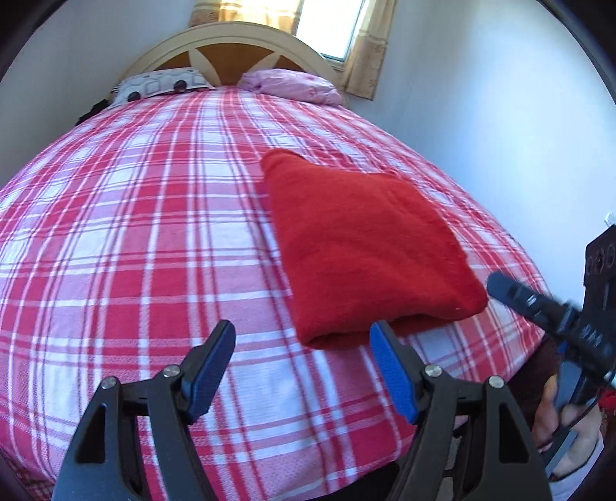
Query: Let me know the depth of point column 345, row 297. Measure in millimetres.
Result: About 154 millimetres.
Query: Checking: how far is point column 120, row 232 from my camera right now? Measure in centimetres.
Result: The depth is 20.3 centimetres.
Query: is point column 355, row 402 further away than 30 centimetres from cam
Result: no
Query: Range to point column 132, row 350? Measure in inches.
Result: About 5.1 inches from the camera.
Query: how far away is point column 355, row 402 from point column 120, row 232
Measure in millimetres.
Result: They're about 278 millimetres apart.
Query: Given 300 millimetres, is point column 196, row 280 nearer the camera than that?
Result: yes
